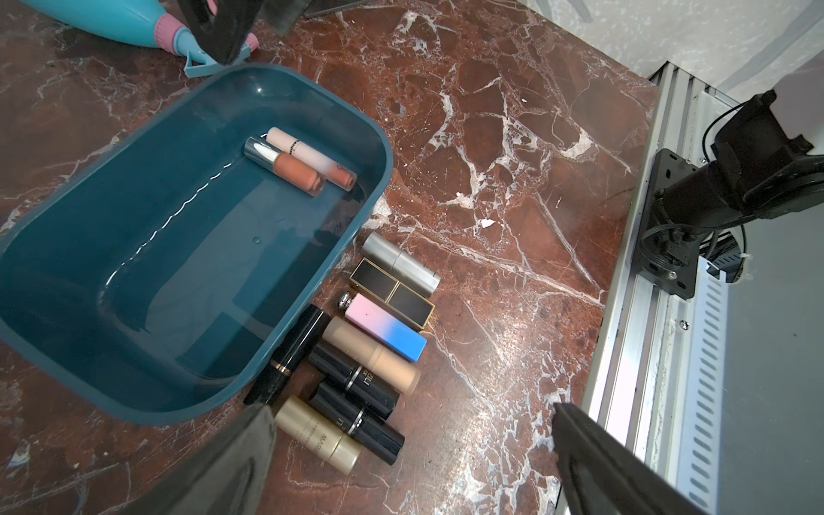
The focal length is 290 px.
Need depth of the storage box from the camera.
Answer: Approx. 9.4 inches.
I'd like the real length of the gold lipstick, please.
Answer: Approx. 2.5 inches.
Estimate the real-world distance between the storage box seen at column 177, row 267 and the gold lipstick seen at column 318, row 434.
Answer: Approx. 6.7 inches.
